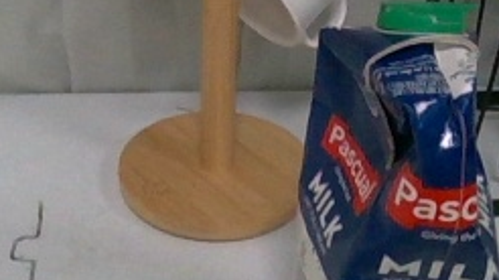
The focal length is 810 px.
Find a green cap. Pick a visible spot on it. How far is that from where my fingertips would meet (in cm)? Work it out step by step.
Where the fingertips would meet: pixel (280, 260), depth ≈ 10.2 cm
Green cap: pixel (400, 17), depth ≈ 28.4 cm
Ahead = object depth - fingertip depth = 28.4 - 10.2 = 18.2 cm
Right of the fingertips ≈ 5.8 cm
Down from the fingertips ≈ -4.7 cm
Straight-line distance = √(ahead² + right² + down²) = √(18.2² + 5.8² + (-4.7)²) = 19.7 cm
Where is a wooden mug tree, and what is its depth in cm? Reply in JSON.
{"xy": [211, 173], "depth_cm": 50.8}
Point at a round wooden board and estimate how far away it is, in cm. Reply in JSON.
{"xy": [246, 199], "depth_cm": 48.8}
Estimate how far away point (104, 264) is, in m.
0.459
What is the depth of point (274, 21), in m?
0.478
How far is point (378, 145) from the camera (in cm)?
27.3
